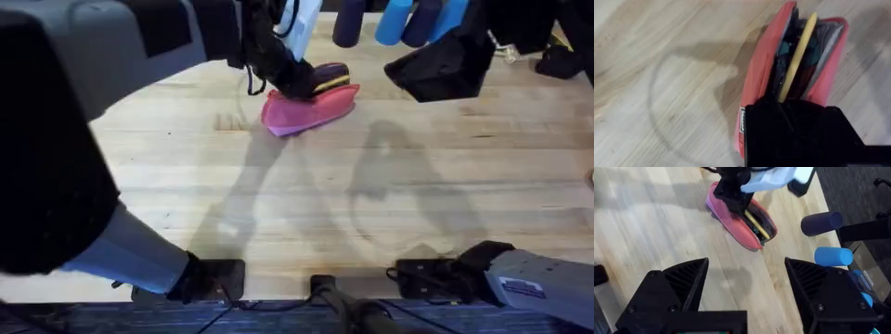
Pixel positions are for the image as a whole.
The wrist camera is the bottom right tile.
The point at column 827, row 202 or the point at column 637, row 263: which one is nearer the camera?
Answer: point at column 637, row 263
how far away is the point at column 705, row 201 from the camera in this shot
In millimetres, please. No need to be exact. Leave out the unit.
Answer: 505
From the camera, how far is the pen near column 757, row 227 (millimetres)? No need to be exact. Leave out the unit.
Answer: 477
The bag near column 733, row 220 and the point at column 643, row 201: distance (millimetres)? No need to be exact. Leave out the unit.
Answer: 248
Camera-to-bag near column 733, row 220 range (millimetres)? No need to be exact. Leave out the unit.
Answer: 449
